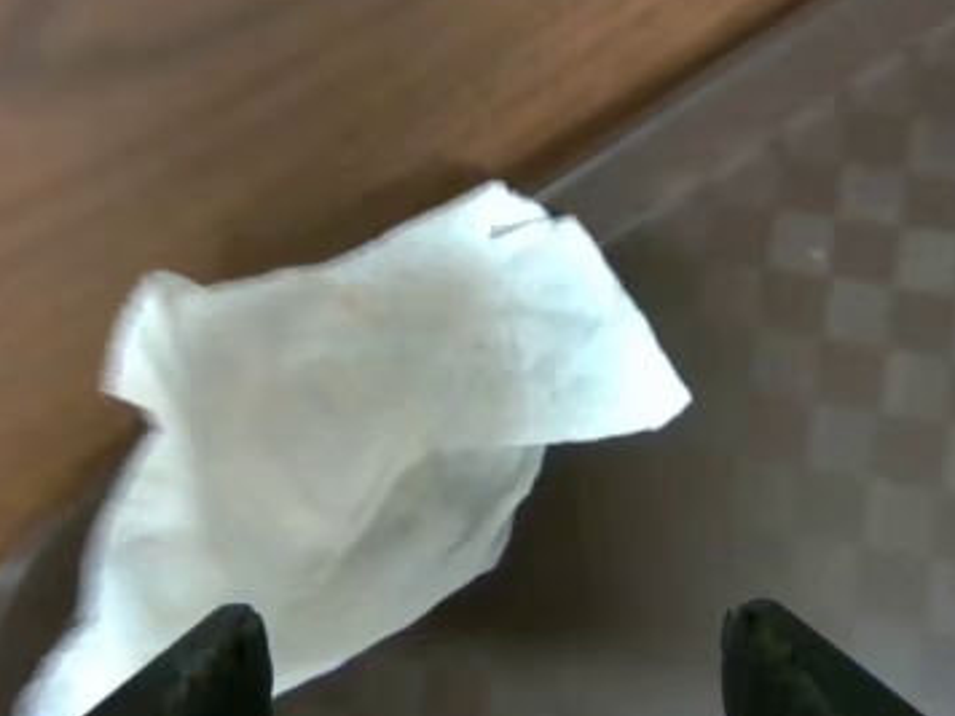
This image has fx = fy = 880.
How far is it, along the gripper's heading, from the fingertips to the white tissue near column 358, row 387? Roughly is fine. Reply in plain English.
Roughly 6 cm.
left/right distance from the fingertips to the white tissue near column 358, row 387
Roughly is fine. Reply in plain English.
About 2 cm to the left, I think.
